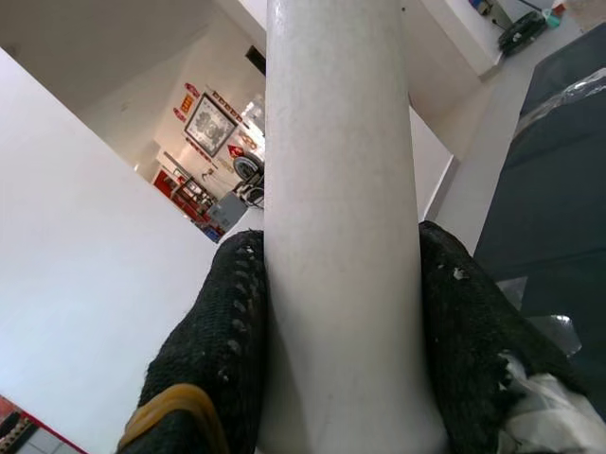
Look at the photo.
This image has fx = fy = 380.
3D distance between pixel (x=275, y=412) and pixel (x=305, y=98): 2 inches
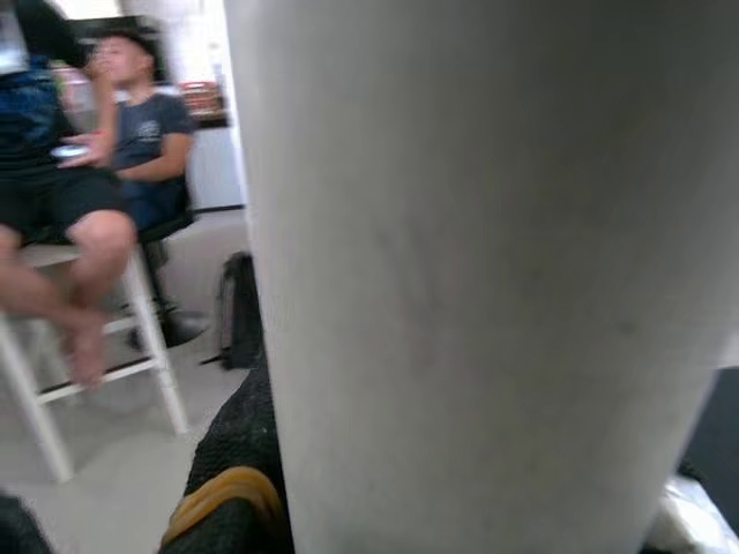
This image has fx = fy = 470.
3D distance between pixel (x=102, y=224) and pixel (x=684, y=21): 43 inches
